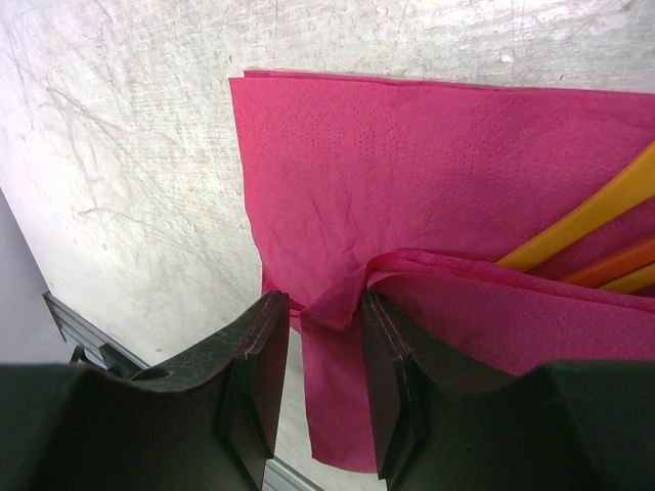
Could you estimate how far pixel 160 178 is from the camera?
24.0cm

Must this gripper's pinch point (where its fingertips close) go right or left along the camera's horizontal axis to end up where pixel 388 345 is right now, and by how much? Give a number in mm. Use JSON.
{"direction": "right", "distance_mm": 18}

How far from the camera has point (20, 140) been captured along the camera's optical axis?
1.261 feet

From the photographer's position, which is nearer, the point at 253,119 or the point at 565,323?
the point at 565,323

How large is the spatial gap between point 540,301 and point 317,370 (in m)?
0.096

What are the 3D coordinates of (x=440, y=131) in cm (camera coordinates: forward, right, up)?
(11.8, 3.4, 3.3)

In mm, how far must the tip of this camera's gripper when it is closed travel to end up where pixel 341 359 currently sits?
35

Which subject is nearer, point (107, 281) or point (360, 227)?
point (360, 227)

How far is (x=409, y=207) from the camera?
13.6cm

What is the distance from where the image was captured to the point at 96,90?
24.7cm

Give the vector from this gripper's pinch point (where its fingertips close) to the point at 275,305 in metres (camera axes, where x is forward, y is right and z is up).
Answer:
(-0.025, -0.012, 0.000)

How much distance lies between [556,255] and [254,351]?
0.086 meters

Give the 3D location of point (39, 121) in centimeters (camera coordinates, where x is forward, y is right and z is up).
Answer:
(33.2, -23.9, 10.3)

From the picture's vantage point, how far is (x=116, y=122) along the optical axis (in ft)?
0.812

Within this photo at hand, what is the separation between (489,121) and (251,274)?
14.9cm

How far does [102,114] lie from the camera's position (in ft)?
0.833

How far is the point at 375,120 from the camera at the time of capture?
132mm

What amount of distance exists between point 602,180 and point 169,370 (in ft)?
0.352

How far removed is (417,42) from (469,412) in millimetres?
103

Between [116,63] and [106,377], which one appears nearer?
[106,377]

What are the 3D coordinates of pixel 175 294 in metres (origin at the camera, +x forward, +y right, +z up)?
(0.296, -0.110, -0.037)

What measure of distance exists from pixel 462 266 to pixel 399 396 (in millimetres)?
61

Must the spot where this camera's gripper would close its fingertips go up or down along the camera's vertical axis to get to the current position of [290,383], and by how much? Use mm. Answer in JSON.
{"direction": "down", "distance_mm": 64}

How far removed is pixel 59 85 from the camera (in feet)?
0.910

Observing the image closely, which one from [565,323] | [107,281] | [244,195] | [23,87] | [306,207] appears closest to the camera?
[565,323]

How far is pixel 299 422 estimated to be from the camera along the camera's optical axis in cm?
25.5

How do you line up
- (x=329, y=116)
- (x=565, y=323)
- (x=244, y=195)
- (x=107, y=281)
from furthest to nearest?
(x=107, y=281)
(x=244, y=195)
(x=329, y=116)
(x=565, y=323)
